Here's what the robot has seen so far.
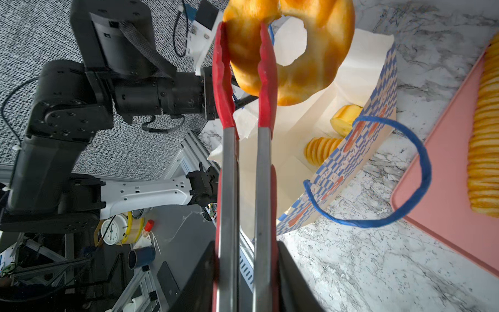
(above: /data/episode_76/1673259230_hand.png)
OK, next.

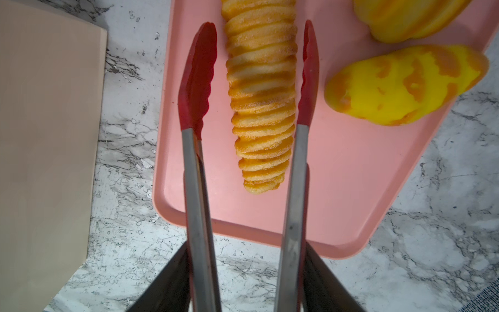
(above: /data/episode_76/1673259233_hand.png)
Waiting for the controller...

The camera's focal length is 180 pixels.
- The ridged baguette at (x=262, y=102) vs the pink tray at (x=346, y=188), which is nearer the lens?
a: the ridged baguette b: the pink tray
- a
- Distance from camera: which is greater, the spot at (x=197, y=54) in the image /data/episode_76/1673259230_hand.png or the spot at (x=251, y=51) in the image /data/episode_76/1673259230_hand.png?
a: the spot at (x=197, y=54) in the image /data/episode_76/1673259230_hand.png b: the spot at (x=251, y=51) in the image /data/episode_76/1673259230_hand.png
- a
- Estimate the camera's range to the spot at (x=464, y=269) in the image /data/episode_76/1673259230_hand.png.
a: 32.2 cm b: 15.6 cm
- a
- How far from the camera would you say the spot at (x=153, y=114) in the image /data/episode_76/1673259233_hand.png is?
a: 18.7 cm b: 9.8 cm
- a
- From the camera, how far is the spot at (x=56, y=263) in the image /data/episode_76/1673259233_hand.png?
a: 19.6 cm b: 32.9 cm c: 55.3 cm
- a
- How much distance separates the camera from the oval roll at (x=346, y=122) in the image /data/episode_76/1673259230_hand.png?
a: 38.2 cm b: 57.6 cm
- a
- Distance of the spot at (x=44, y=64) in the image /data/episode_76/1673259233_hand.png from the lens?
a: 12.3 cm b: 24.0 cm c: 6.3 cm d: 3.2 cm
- a
